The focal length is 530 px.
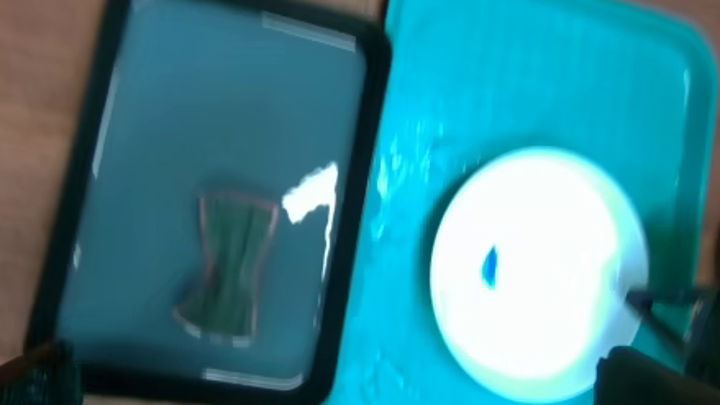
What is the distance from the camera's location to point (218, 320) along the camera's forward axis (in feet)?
1.155

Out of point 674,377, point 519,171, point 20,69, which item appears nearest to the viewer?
point 674,377

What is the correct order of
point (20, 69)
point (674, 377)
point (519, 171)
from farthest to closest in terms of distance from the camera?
point (519, 171), point (20, 69), point (674, 377)

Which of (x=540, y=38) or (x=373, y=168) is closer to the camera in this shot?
(x=373, y=168)

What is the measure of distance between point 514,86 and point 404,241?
154mm

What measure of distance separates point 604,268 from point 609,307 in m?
0.032

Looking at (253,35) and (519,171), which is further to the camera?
(519,171)

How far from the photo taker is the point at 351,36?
38.3cm

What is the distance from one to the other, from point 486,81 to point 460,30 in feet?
0.147

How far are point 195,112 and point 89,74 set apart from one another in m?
0.071

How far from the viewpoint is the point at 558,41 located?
1.435 ft

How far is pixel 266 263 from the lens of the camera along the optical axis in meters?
0.369

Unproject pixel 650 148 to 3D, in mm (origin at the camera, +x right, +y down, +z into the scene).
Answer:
(247, -47, 460)

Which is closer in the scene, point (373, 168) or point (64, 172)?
point (64, 172)

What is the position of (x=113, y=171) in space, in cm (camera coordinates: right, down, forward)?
(-16.2, -2.1, 34.3)

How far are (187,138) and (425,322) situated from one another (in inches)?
8.52

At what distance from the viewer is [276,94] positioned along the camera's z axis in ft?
1.225

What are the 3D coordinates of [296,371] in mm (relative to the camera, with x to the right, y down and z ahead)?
(-45, 117, 373)

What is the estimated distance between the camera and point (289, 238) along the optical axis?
37.3 centimetres

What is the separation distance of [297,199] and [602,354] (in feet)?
0.920

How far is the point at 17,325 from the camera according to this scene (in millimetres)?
331

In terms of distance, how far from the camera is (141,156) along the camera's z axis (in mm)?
348

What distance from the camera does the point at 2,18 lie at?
12.99 inches
